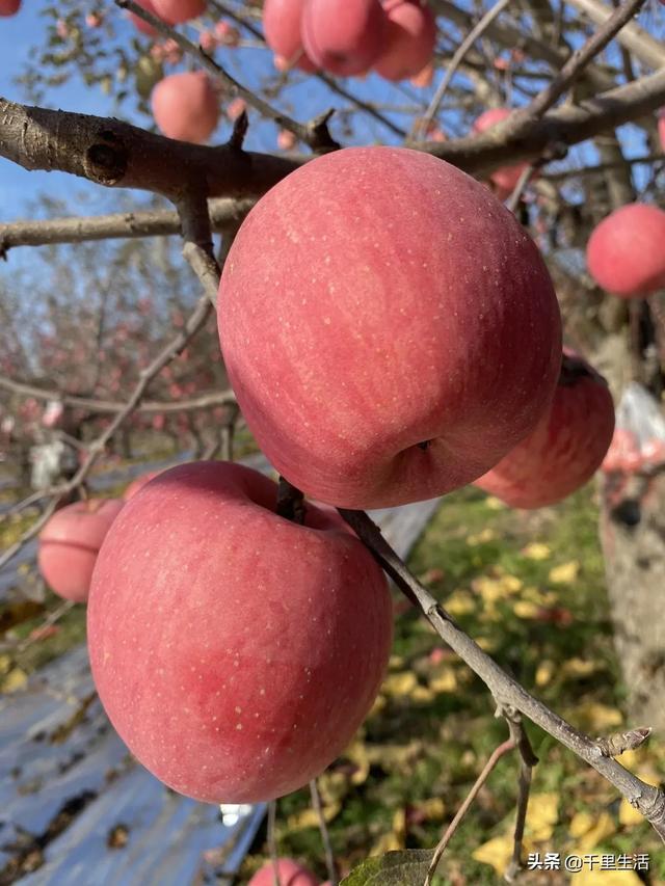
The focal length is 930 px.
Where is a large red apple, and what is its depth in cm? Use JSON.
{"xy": [388, 328], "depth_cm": 22.8}
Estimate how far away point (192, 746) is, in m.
0.257
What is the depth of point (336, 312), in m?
0.231
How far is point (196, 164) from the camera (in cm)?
28.0
